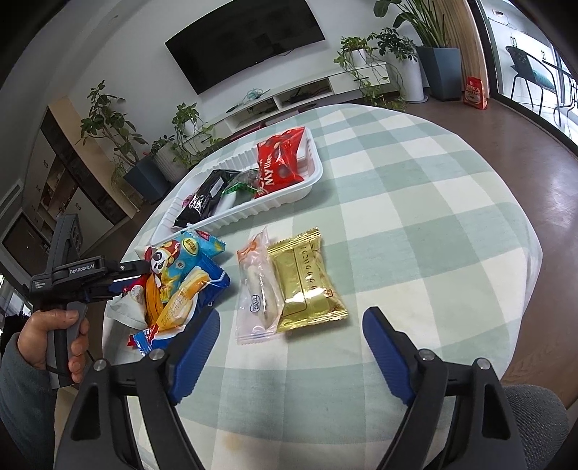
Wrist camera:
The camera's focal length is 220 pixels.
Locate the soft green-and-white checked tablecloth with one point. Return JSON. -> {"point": [415, 216]}
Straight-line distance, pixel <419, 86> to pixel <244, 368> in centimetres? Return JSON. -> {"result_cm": 221.9}
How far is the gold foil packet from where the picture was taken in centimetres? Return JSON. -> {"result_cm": 16.6}
